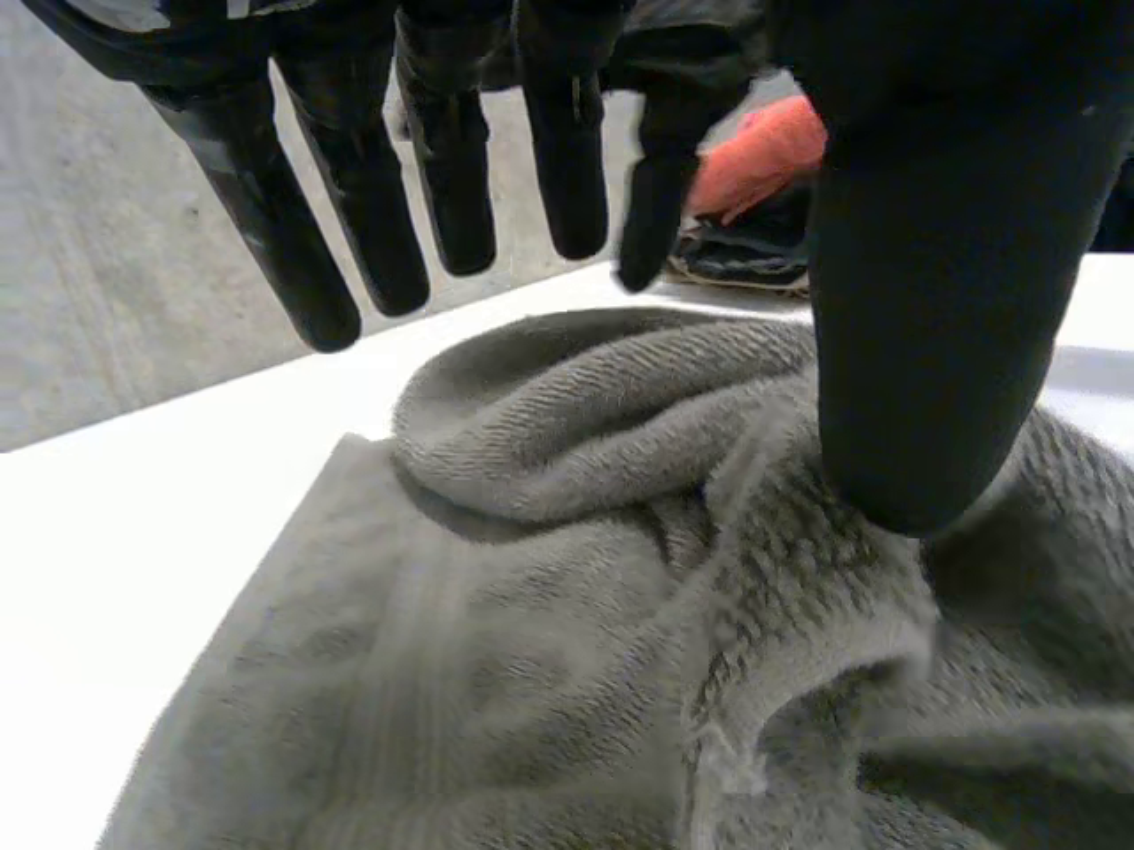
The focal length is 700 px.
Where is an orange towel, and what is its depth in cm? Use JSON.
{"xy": [776, 146], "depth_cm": 52.8}
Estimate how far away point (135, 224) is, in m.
0.579
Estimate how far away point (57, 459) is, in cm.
51.0
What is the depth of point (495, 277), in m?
0.837
